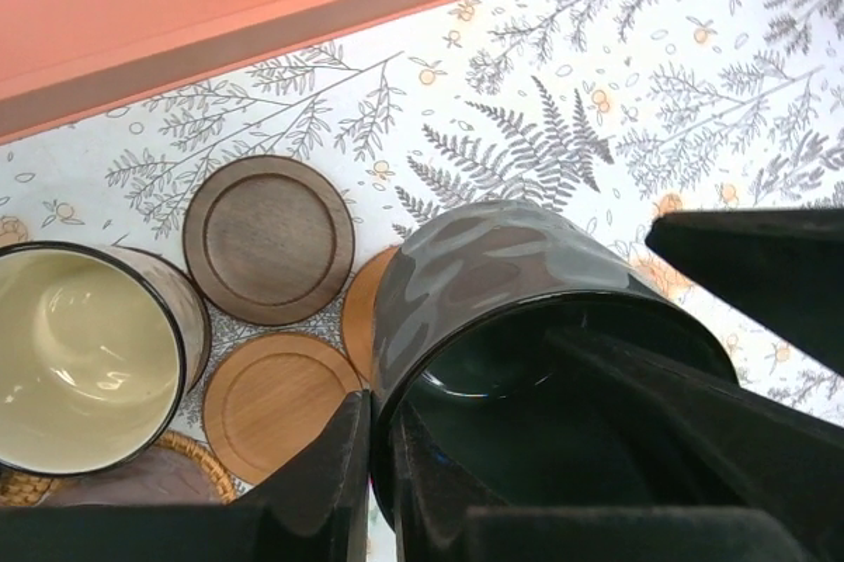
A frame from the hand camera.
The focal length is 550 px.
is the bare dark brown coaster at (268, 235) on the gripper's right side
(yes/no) No.
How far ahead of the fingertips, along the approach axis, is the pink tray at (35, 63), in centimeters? 17.8cm.
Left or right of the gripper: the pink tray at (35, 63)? Left.
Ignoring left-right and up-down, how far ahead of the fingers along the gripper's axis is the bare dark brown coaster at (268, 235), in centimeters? 14.9cm.
